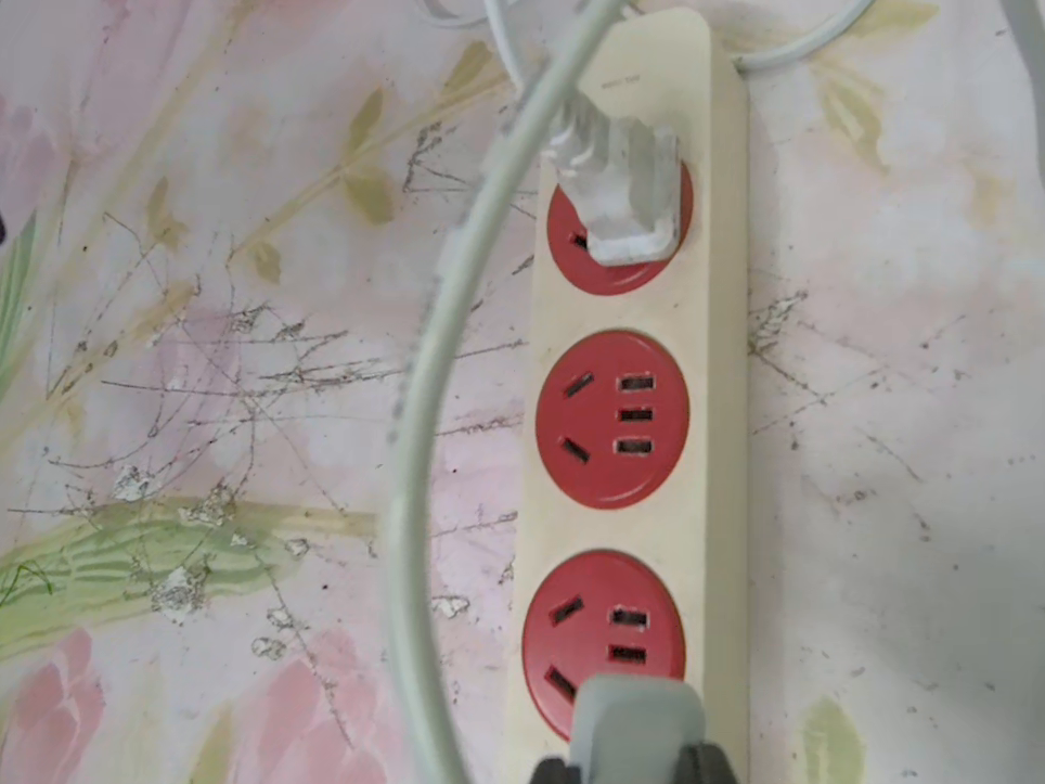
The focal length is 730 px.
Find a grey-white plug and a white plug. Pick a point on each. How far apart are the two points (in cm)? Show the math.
Grey-white plug: pixel (634, 714), depth: about 10.0 cm
White plug: pixel (613, 157), depth: about 13.9 cm
Offset in the image plane: about 8.1 cm
Depth offset = 13.9 - 10.0 = 3.9 cm
Straight-line distance = sqrt(offset in the image plane^2 + depth offset^2) = sqrt(8.1^2 + 3.9^2) = 9.0 cm
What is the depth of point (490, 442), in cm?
20.9
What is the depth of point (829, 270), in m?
0.177
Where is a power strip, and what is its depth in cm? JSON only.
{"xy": [642, 545], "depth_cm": 15.2}
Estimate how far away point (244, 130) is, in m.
0.290
